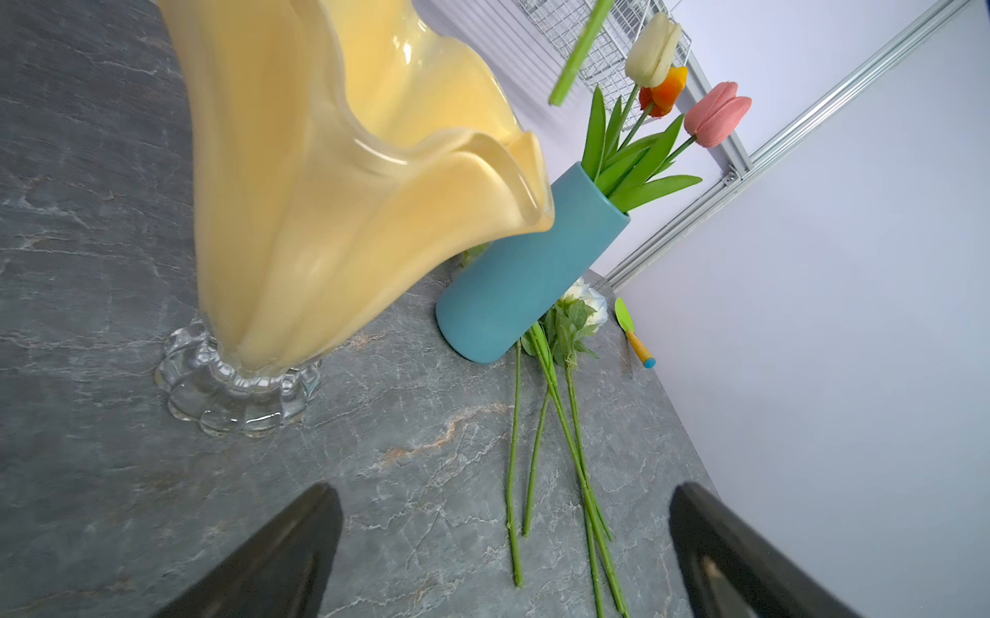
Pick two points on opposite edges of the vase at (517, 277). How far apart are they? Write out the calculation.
True span ≈ 20.7 cm
Edges: (450, 344), (602, 194)
Span in pixels = sqrt((602 - 450)^2 + (344 - 194)^2) = 214 px
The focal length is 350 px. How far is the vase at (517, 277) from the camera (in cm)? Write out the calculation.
Distance = focal length * true span / span in pixels = 350 * 20.7 / 214 = 33.9 cm
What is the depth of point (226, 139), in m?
0.109
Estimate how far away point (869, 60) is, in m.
0.669
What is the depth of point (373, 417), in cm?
28.3
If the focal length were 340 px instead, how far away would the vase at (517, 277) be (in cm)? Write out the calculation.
Distance = focal length * true span / span in pixels = 340 * 20.7 / 214 = 32.9 cm
